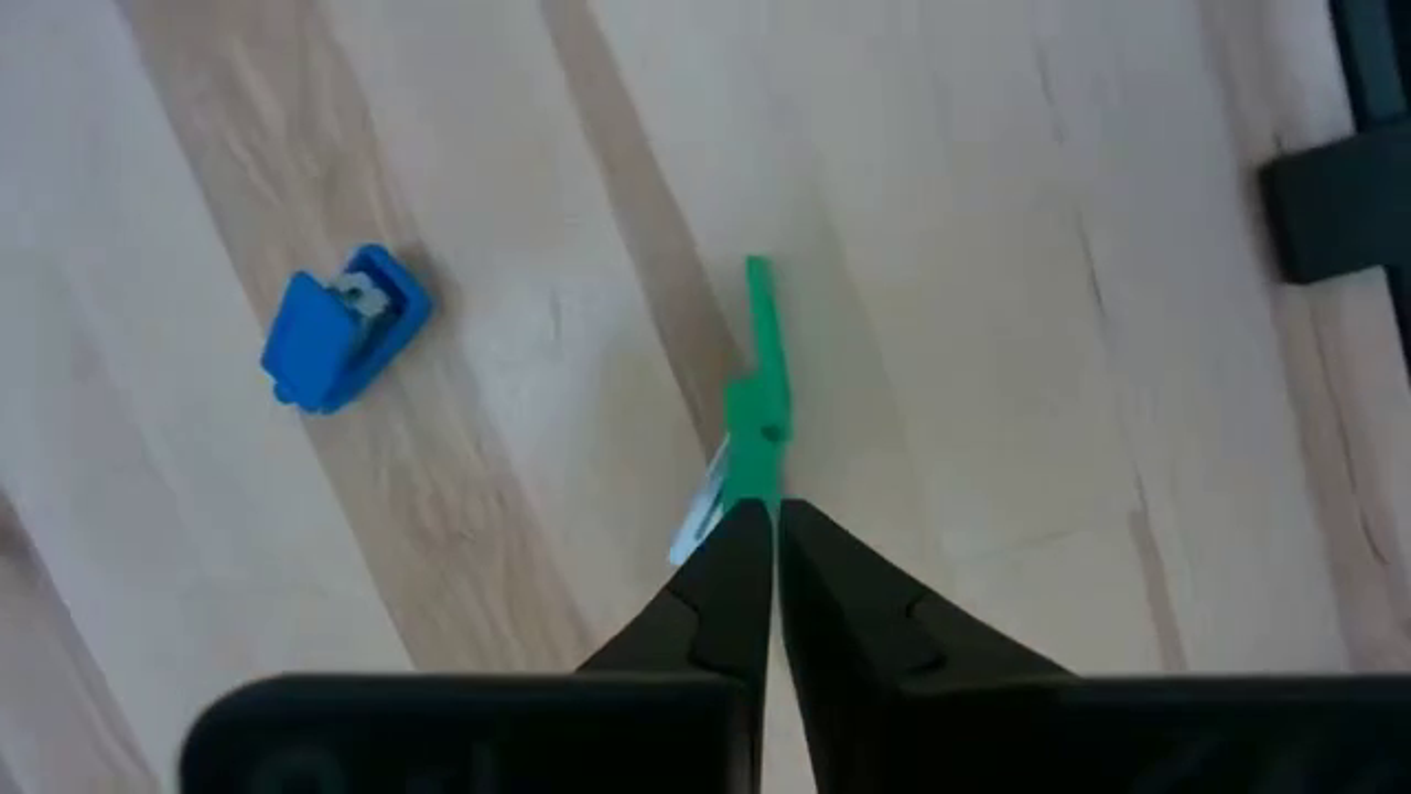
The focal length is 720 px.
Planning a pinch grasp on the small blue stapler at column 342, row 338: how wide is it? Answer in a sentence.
To fit around the small blue stapler at column 342, row 338, the fingers should spread 3 cm.
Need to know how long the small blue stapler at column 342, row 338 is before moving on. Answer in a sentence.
End to end, the small blue stapler at column 342, row 338 spans about 4 cm.
